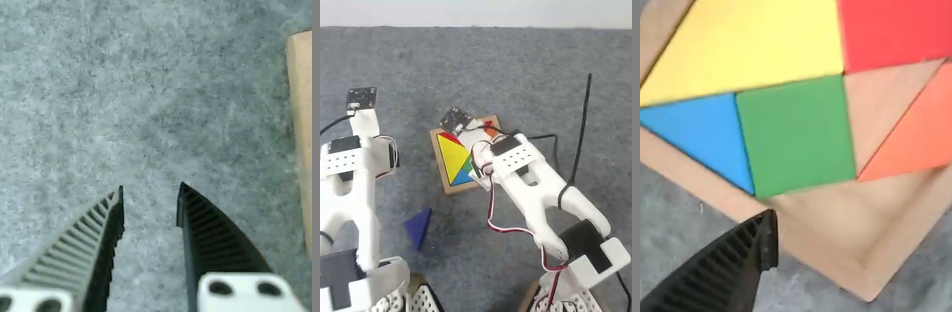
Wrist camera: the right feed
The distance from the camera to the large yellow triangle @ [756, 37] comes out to five inches.
